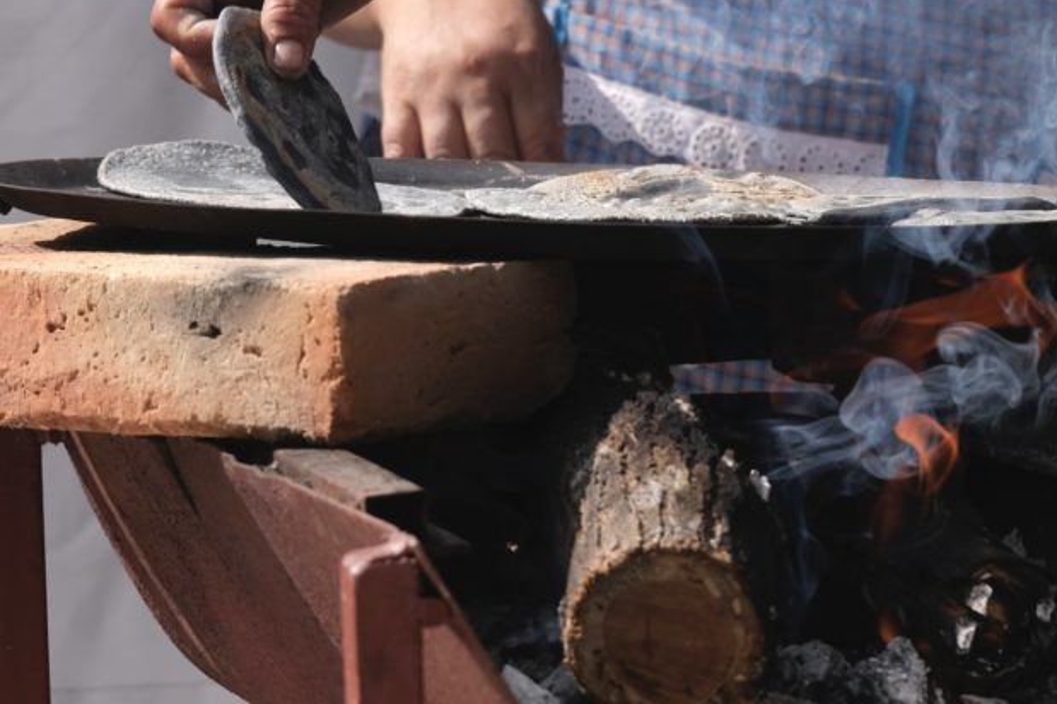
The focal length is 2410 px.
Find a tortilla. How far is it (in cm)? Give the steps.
Position in the image: (236, 181)
Edges: (99, 168), (465, 205)
Size in pixels = √((465 - 99)² + (205 - 168)²) = 368 px
True size ≈ 17.2 cm
Depth = focal length × true size / size in pixels = 2410 × 17.2 / 368 = 112.6 cm
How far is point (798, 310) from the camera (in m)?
1.07
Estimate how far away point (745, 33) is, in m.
1.49
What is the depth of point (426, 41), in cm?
146.1
